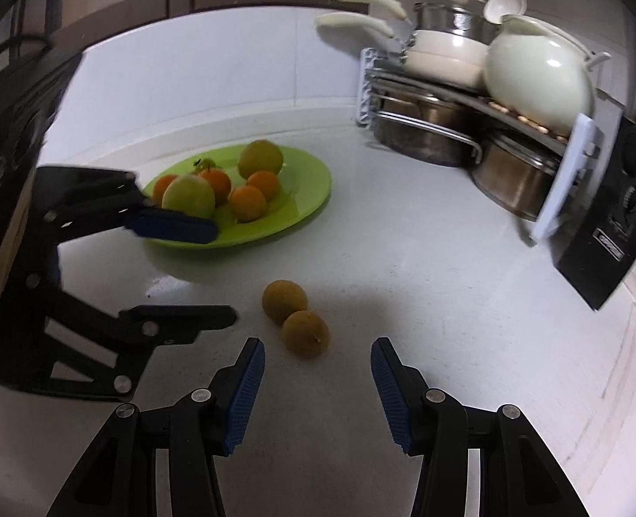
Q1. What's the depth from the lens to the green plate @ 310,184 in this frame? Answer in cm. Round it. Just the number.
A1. 28

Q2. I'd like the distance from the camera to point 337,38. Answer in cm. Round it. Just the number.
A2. 37

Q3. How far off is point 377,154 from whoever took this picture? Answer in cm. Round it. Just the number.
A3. 39

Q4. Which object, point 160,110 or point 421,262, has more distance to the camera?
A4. point 160,110

